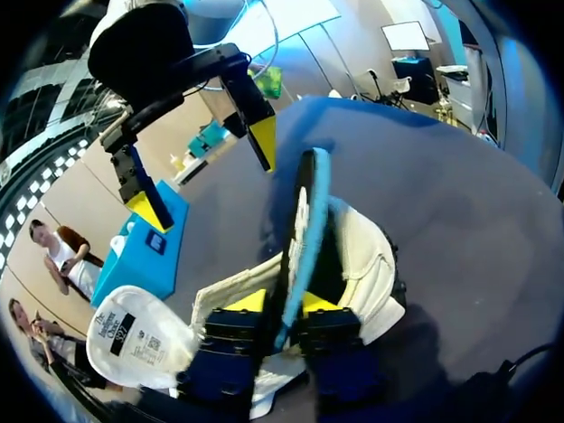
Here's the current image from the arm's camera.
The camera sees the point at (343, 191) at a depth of 26.9 cm.
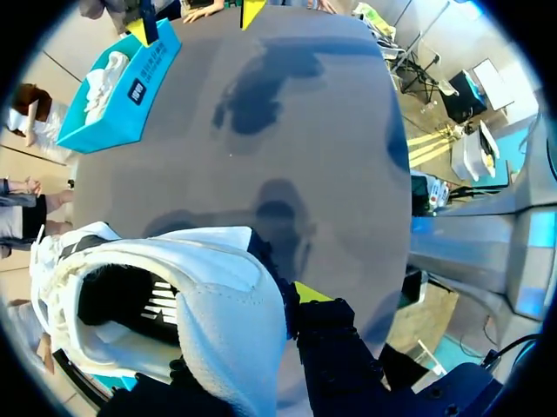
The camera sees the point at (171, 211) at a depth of 32.4 cm.
